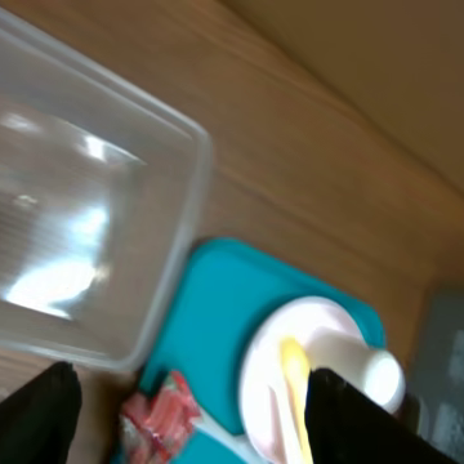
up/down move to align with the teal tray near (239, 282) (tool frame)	0.17 m down.
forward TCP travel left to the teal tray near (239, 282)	0.30 m.
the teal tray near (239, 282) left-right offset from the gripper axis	0.05 m right.
